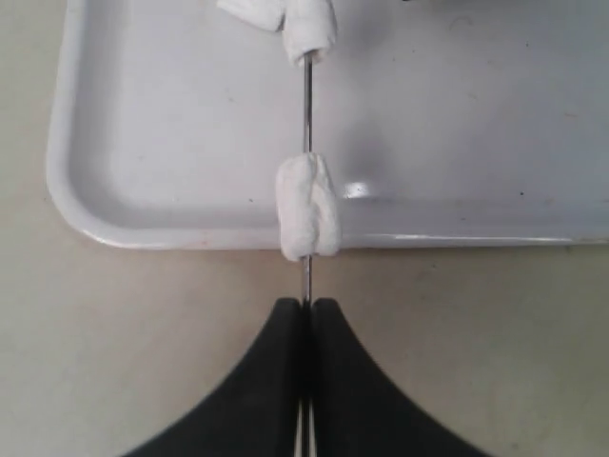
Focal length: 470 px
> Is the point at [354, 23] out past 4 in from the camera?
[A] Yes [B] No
A
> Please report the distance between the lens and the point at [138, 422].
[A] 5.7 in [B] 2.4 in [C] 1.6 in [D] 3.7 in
A
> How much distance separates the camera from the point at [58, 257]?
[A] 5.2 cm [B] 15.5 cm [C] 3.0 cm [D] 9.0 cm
B
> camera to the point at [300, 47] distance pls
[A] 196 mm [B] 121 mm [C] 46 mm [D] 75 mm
B
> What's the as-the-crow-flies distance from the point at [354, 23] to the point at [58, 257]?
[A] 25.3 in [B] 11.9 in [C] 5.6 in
C
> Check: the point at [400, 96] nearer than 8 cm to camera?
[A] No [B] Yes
A
